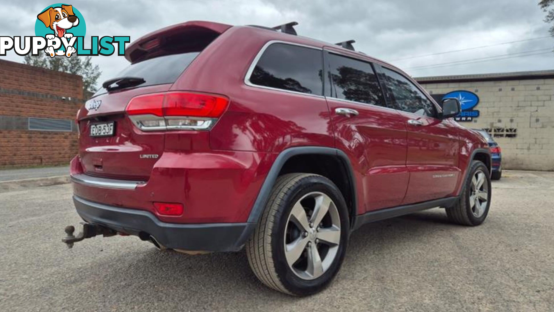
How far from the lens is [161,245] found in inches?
87.0

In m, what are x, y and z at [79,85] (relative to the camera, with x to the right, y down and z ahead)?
(-9.93, -3.54, 18.45)

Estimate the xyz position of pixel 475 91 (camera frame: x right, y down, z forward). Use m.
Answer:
(8.86, -2.88, 16.21)

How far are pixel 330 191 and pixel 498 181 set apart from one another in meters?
9.92

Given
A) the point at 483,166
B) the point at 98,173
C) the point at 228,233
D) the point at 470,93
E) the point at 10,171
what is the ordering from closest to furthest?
the point at 228,233 < the point at 98,173 < the point at 483,166 < the point at 10,171 < the point at 470,93

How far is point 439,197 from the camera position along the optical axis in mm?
3865

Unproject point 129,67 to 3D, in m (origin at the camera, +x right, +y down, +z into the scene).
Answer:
(-1.17, -0.71, 2.91)

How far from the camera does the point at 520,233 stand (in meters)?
4.09

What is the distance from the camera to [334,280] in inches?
106

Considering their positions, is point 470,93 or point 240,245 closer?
point 240,245

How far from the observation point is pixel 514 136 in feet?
51.8

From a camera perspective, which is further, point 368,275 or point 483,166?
point 483,166

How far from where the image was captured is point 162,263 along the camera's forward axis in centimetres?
309

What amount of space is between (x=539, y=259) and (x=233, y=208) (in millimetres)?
2844

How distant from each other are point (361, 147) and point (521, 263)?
1.72 meters

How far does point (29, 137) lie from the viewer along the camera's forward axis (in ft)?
52.7

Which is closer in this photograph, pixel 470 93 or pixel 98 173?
pixel 98 173

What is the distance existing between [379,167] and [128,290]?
209 centimetres

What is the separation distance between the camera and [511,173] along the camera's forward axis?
1375cm

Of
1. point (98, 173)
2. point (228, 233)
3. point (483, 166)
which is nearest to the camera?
point (228, 233)

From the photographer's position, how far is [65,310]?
2.28m

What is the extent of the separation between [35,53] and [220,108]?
15821 millimetres

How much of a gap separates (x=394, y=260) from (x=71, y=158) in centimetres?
1946
